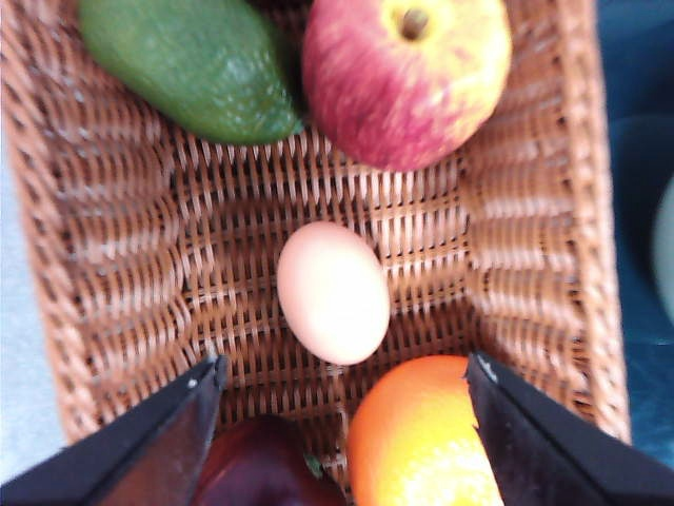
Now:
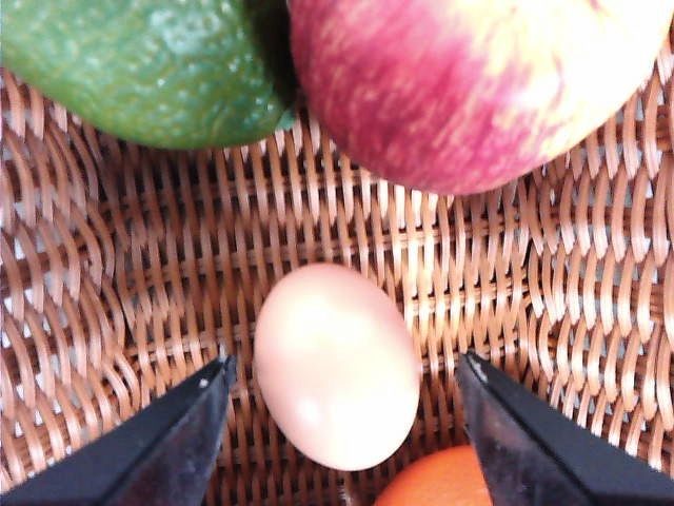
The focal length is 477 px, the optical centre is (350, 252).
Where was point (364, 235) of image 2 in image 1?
[351, 211]
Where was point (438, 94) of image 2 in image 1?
[381, 98]
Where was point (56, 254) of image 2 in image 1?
[146, 217]
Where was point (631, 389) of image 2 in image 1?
[535, 307]
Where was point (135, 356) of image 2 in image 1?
[189, 298]
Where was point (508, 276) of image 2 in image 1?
[453, 240]
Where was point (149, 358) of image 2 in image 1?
[199, 300]
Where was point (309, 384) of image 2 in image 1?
[314, 292]
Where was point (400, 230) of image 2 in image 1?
[376, 208]
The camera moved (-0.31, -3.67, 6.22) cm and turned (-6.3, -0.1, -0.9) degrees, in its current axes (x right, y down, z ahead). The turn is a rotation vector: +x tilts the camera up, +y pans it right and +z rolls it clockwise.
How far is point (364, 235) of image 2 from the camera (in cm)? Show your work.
Match in image 1: (351, 211)
Lens distortion: small
With the camera's turn undone = (351, 211) rotated by (6.3, 0.1, 0.9) degrees = (353, 157)
Parallax in y = 157 - 235 = -78 px
Pixels from centre = 157 - 252 = -95 px
Depth = (focal length * move down - pixels from centre * move ahead) / parallax = (477 * (-3.67) - (-95) * 6.22) / (-78) = (-1750.59 - (-590.9)) / (-78) = -1159.69 / (-78) = 14.9 cm
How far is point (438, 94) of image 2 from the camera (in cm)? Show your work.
Match in image 1: (381, 98)
Lens distortion: small
With the camera's turn undone = (381, 98) rotated by (6.3, 0.1, 0.9) degrees = (386, 38)
Parallax in y = 38 - 94 = -56 px
Pixels from centre = 38 - 252 = -214 px
Depth = (focal length * move down - pixels from centre * move ahead) / parallax = (477 * (-3.67) - (-214) * 6.22) / (-56) = (-1750.59 - (-1331.08)) / (-56) = -419.51 / (-56) = 7.5 cm
